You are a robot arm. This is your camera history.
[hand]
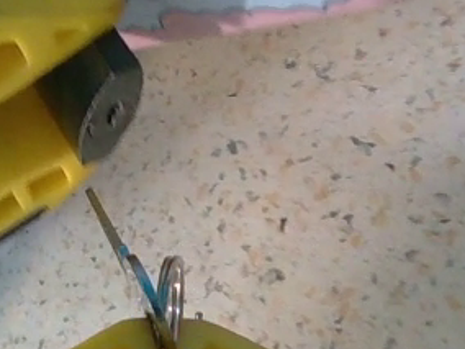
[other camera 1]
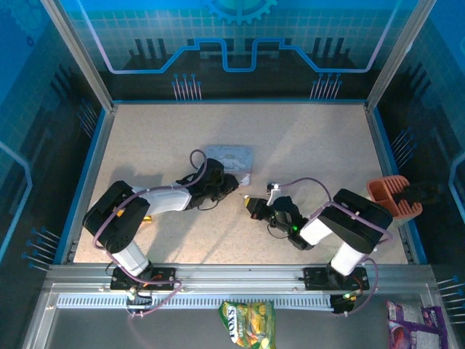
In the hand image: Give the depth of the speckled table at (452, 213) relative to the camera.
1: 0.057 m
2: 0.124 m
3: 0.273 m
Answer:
2: 0.124 m
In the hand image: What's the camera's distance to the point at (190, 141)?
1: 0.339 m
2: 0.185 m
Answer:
2: 0.185 m
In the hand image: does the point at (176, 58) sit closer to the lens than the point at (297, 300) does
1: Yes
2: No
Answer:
2: No
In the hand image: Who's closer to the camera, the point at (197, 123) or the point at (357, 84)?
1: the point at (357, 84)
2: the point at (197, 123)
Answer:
1: the point at (357, 84)
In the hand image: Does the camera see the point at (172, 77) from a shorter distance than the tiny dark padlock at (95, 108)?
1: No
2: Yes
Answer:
1: No
